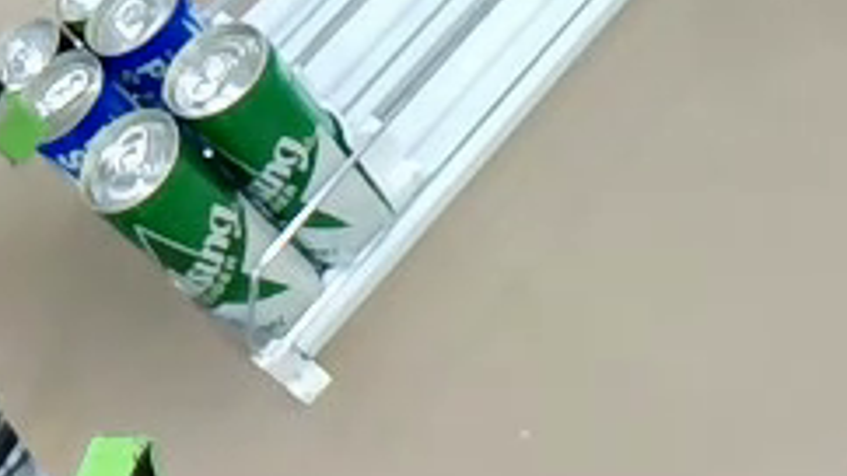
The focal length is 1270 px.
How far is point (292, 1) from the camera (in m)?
0.755
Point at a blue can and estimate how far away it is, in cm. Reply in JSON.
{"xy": [75, 103], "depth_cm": 55.7}
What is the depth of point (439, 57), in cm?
68.5
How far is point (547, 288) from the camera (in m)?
0.579
